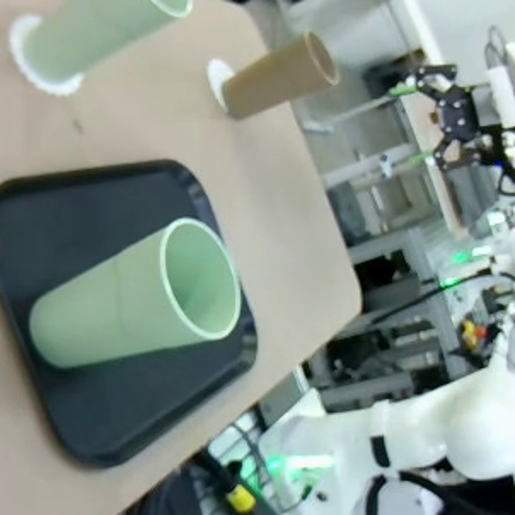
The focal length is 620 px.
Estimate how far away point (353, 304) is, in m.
1.038
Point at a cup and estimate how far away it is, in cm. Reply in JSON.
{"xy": [164, 292], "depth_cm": 39.4}
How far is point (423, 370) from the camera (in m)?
2.267
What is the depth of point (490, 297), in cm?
249.0
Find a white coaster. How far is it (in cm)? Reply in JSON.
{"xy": [21, 28], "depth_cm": 56.8}
